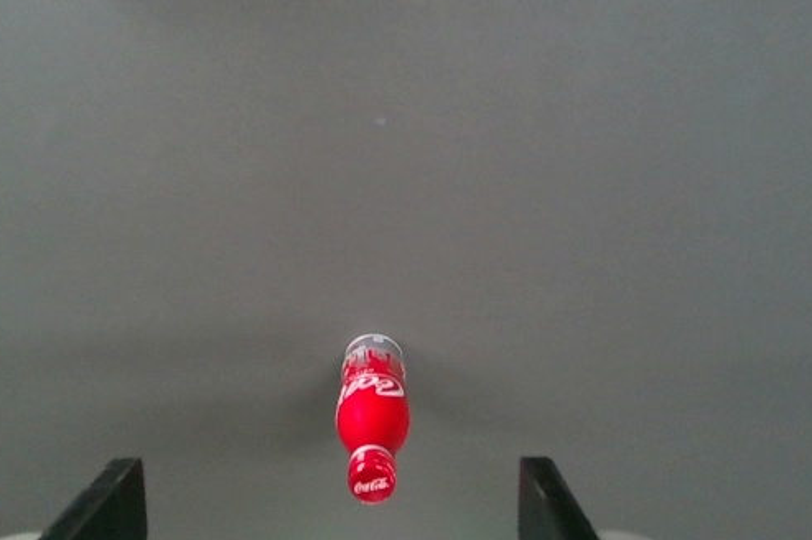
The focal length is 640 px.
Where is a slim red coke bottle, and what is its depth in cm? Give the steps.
Position in the image: (374, 405)
Opposite edges: (336, 418), (409, 418)
Span in pixels = 409 − 336 = 73 px
Actual span ≈ 5.0 cm
Distance from the camera = focal length × actual span / span in pixels = 640 × 5.0 / 73 = 43.8 cm
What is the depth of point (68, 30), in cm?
49.1
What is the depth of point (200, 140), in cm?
51.1
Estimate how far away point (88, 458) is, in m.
0.58
